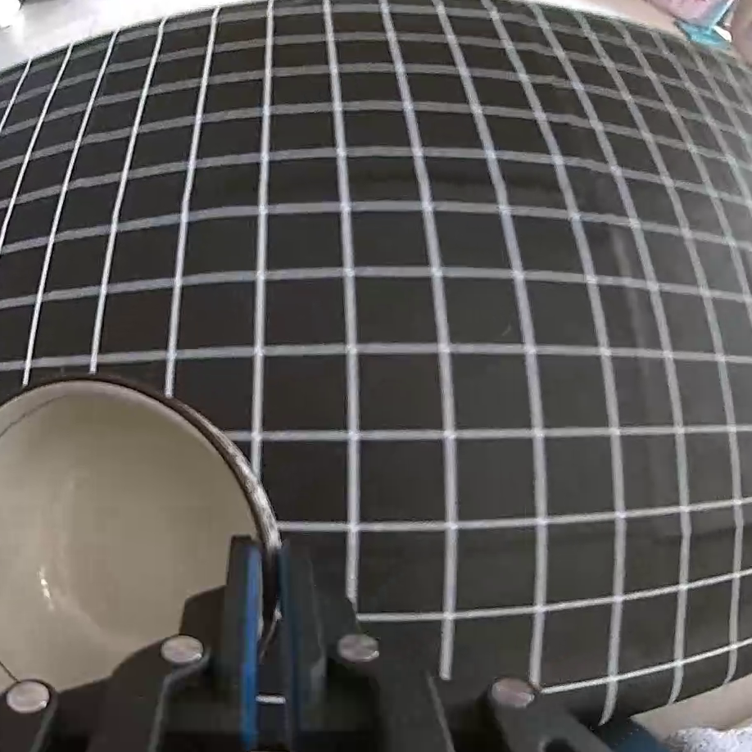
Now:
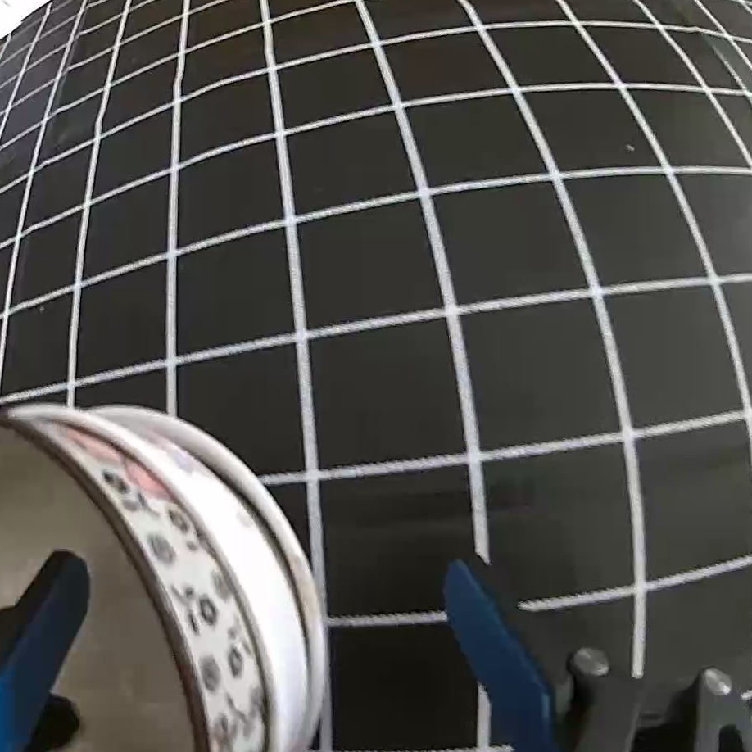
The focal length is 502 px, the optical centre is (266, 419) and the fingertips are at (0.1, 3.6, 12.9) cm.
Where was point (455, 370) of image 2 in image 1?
[346, 473]
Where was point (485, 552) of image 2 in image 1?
[350, 586]
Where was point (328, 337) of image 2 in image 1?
[273, 441]
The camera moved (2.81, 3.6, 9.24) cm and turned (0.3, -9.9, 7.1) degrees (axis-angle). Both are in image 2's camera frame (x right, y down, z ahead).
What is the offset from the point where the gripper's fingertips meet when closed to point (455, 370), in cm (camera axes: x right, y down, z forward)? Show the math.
In image 1: (346, 473)
Lens distortion: small
Corrected for the turn = (346, 473) rotated by (-0.3, 9.9, -7.1) degrees = (445, 462)
Disparity in y = 462 - 370 = 92 px
Pixels from centre = 462 - 419 = 43 px
Depth = (focal length * move down - pixels from centre * move ahead) / disparity = (502 * 3.6 - 43 * 9.24) / 92 = (1807.2 - 397.32) / 92 = 1409.88 / 92 = 15.3 cm
Right of the camera ≈ 6.1 cm
Down from the camera ≈ -1.6 cm
Offset = (right, down, depth) - fingertips = (6.1, -1.6, 15.3) - (0.1, 3.6, 12.9) = (6.0, -5.2, 2.4) cm
Between the fingers? no
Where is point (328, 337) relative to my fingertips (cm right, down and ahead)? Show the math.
In image 1: (273, 441)
Lens distortion: small
Corrected for the turn = (273, 441) rotated by (-0.3, 9.9, -7.1) degrees = (364, 438)
Disparity in y = 438 - 337 = 101 px
Pixels from centre = 438 - 419 = 19 px
Depth = (focal length * move down - pixels from centre * move ahead) / disparity = (502 * 3.6 - 19 * 9.24) / 101 = (1807.2 - 175.56) / 101 = 1631.64 / 101 = 16.2 cm
Right of the camera = (x - centre x) * depth / focal length = (328 - 266) * 16.2 / 502 = 2.0 cm
Down from the camera = (y - centre y) * depth / focal length = (337 - 419) * 16.2 / 502 = -2.6 cm
Offset = (right, down, depth) - fingertips = (2.0, -2.6, 16.2) - (0.1, 3.6, 12.9) = (1.9, -6.2, 3.3) cm
Between the fingers? no
